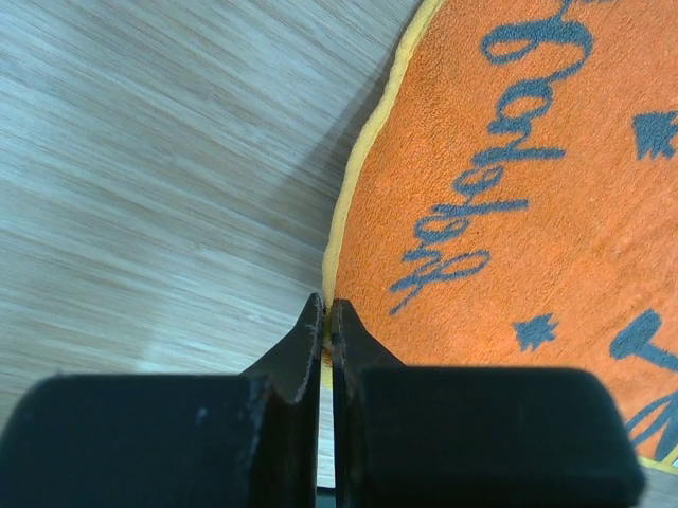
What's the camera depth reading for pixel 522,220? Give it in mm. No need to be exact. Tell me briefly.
204 mm.

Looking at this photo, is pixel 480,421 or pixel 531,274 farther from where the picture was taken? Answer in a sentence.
I'd go with pixel 531,274.

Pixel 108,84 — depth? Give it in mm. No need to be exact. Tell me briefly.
Looks like 134 mm.

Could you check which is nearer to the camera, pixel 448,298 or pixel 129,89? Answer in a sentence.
Pixel 129,89 sits closer.

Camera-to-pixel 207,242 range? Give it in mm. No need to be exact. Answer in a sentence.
I'd say 166 mm.

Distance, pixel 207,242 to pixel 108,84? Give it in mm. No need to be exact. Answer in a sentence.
It comes to 64 mm.

